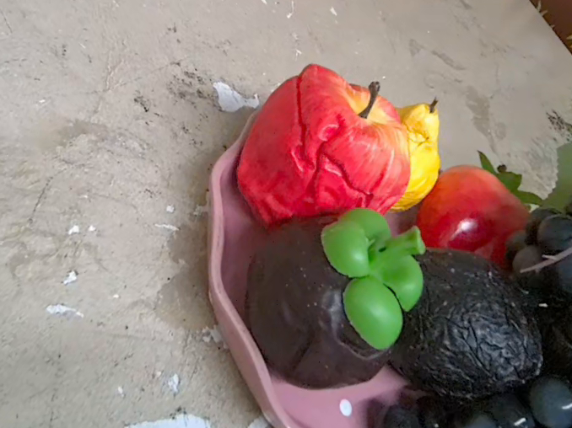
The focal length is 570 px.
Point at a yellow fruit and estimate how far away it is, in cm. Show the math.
Position in the image: (423, 121)
Edge pixels: (415, 205), (421, 104)
Apparent size = √((421 - 415)² + (205 - 104)²) = 101 px
Physical size ≈ 5.0 cm
Depth = focal length × physical size / apparent size = 570 × 5.0 / 101 = 28.2 cm
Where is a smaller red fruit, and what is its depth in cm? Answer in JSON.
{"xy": [469, 216], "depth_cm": 28.7}
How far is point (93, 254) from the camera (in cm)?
22.8
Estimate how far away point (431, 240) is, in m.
0.29
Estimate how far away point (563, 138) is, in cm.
53.6
